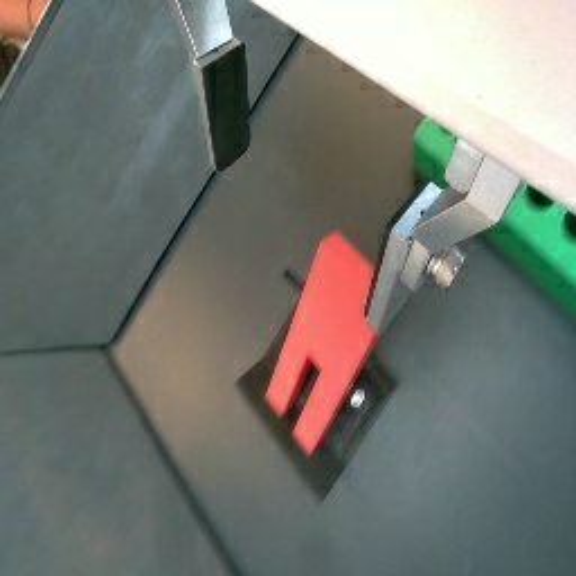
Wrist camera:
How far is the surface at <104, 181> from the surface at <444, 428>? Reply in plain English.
About 0.419 m, straight-line.
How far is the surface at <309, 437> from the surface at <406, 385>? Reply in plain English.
About 0.101 m, straight-line.
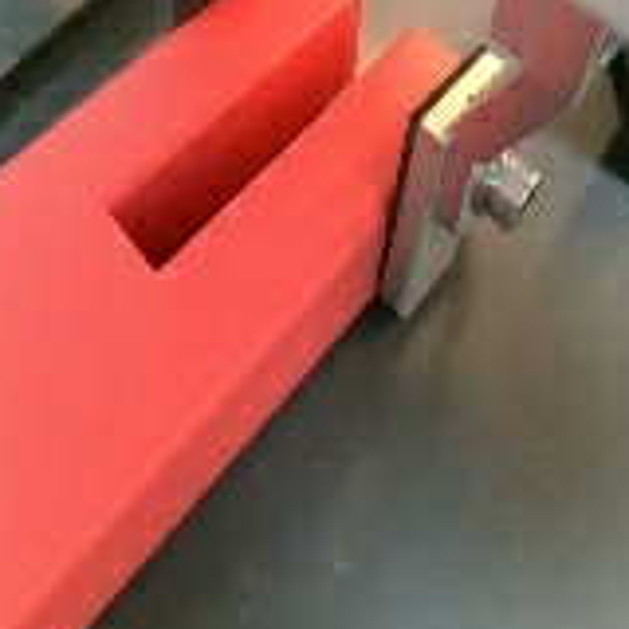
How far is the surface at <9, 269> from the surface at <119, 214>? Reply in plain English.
About 0.024 m, straight-line.
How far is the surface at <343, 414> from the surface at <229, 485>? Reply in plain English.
About 0.026 m, straight-line.
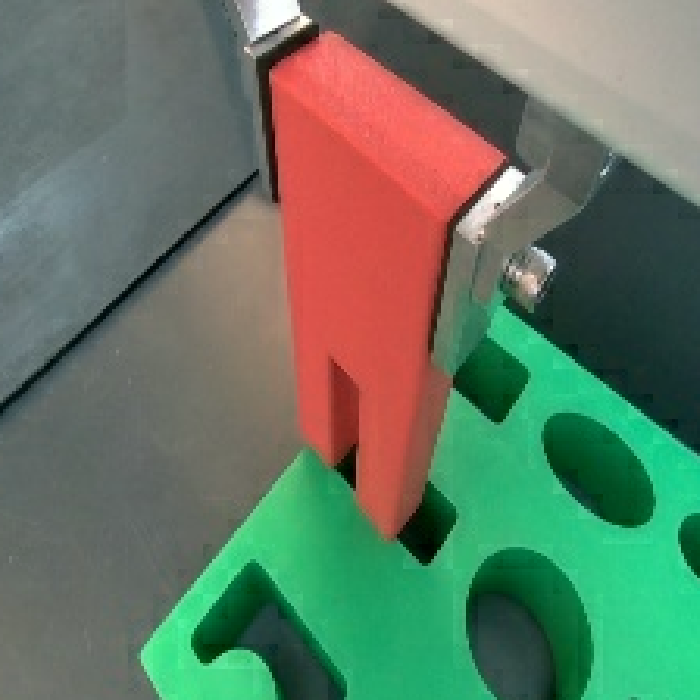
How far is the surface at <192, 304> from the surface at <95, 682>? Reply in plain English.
About 0.191 m, straight-line.
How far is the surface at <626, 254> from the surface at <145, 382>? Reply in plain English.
About 0.311 m, straight-line.
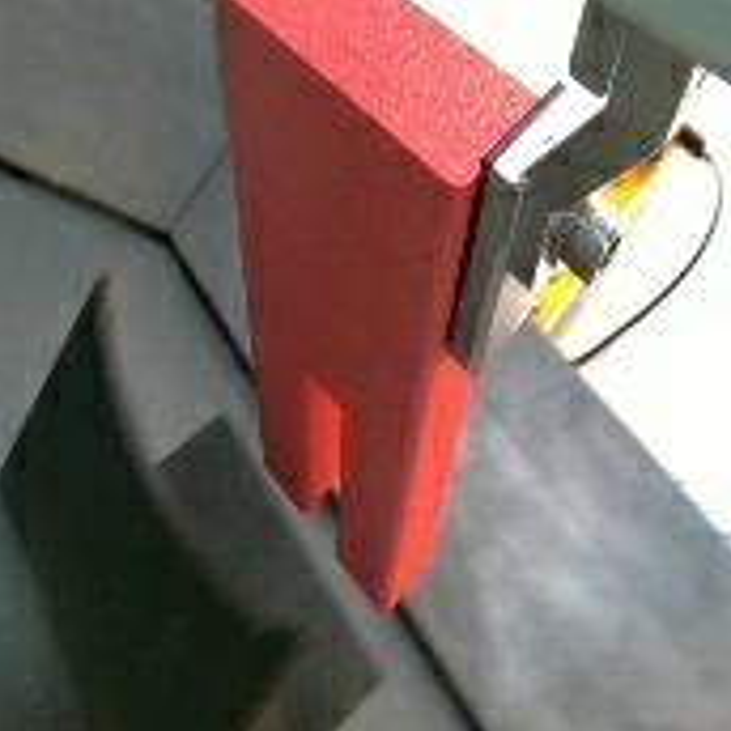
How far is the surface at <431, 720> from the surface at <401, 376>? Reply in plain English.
About 0.248 m, straight-line.
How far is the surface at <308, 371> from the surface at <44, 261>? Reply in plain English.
About 0.256 m, straight-line.
